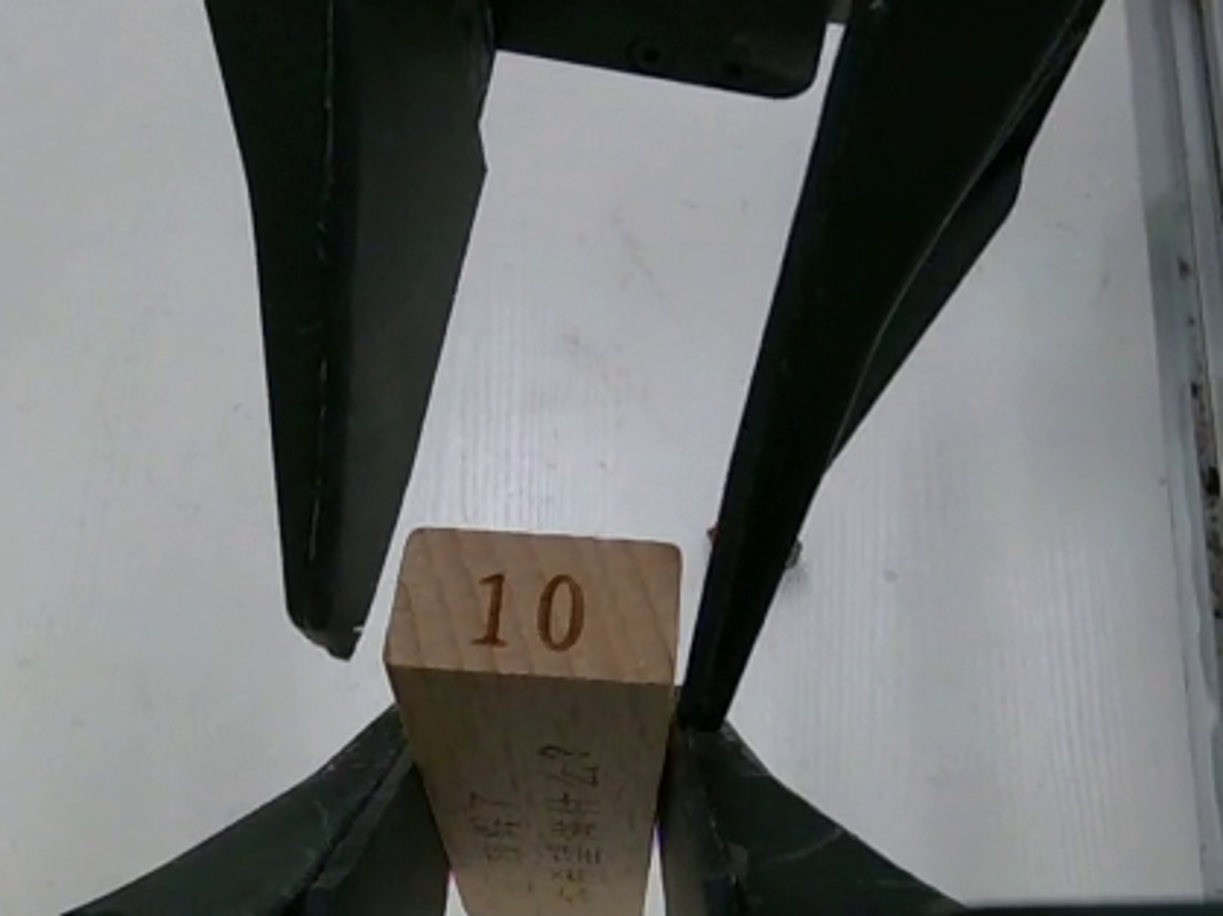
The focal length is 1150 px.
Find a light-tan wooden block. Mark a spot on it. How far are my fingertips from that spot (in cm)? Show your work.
Where the fingertips would meet: pixel (550, 709), depth ~ 14.9 cm
Light-tan wooden block: pixel (532, 643), depth ~ 9.6 cm
Forward = object depth - fingertip depth = 9.6 - 14.9 = -5.3 cm
Right of the fingertips ~ 0.1 cm
Down from the fingertips ~ -1.1 cm
Straight-line distance = sqrt(forward**2 + right**2 + down**2) = sqrt((-5.3)**2 + 0.1**2 + (-1.1)**2) = 5.4 cm
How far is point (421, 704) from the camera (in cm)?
10.2
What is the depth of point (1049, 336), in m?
0.496
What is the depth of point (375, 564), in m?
0.123
